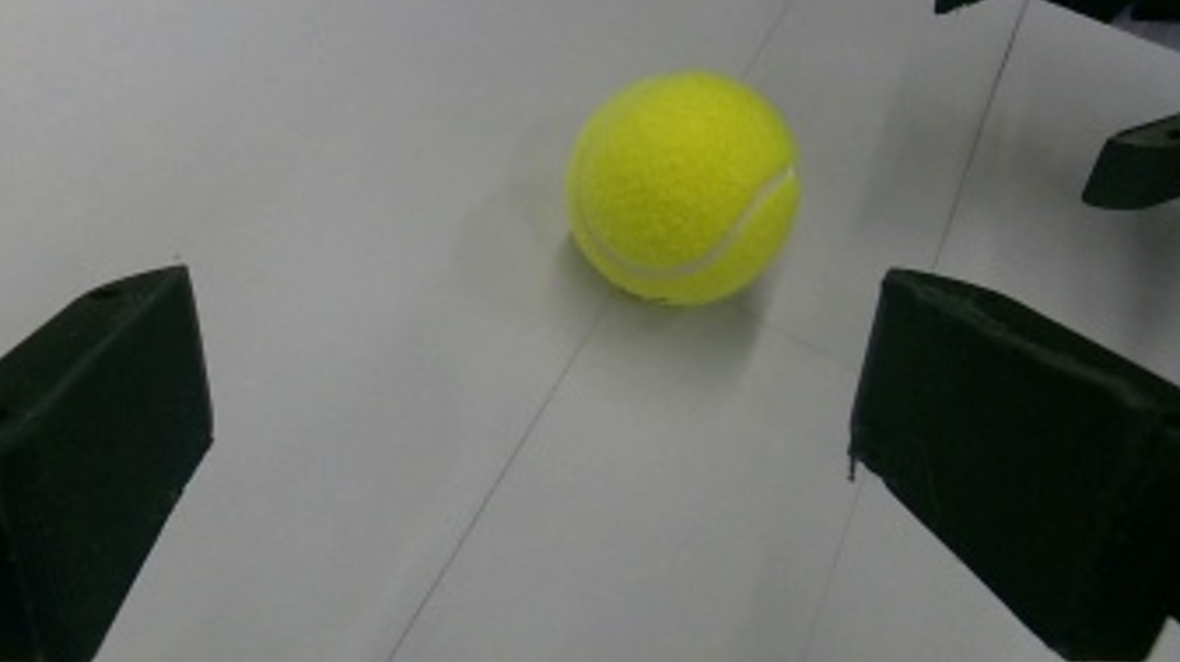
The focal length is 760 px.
* **object width the yellow-green tennis ball:** 0.061 metres
